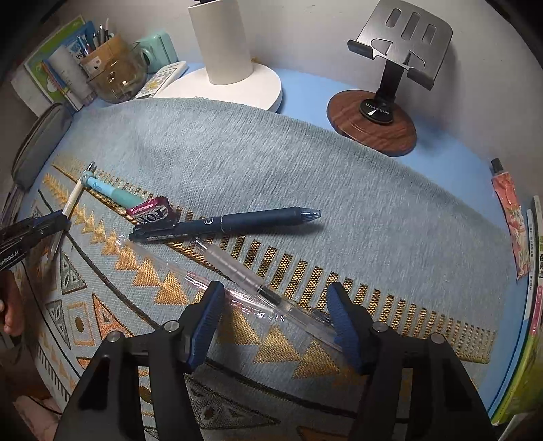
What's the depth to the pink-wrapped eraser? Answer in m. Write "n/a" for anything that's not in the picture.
0.12 metres
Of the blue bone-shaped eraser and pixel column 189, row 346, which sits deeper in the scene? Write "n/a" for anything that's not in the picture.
n/a
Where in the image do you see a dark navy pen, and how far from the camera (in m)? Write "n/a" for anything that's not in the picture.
column 230, row 222, 0.12 metres
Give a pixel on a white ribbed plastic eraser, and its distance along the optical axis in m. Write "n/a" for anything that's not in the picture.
n/a
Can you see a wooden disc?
Yes
